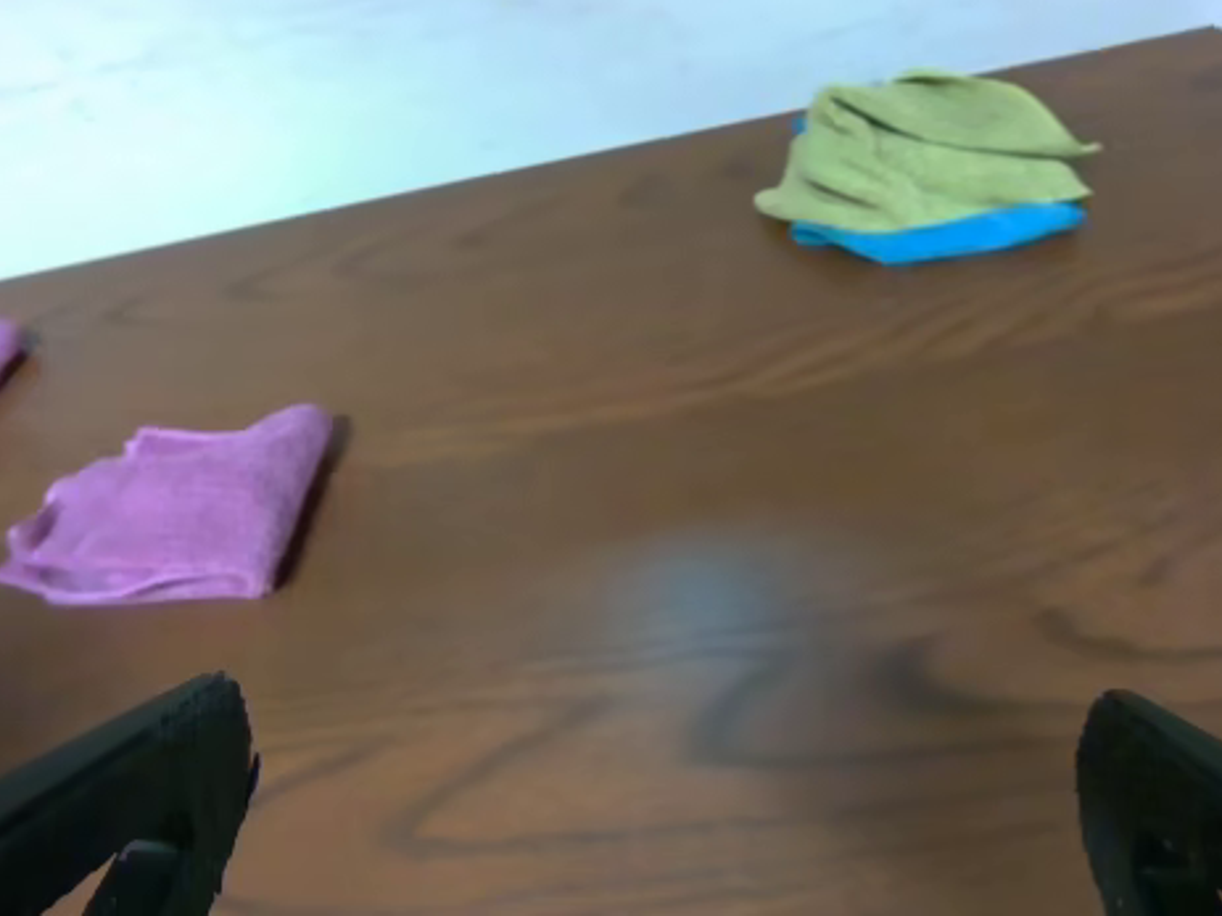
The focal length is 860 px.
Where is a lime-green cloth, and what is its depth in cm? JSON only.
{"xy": [932, 149], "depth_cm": 60.7}
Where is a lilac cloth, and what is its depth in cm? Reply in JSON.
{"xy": [164, 523], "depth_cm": 47.8}
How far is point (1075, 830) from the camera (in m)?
0.34
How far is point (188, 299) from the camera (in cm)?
70.8
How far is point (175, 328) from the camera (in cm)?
68.3
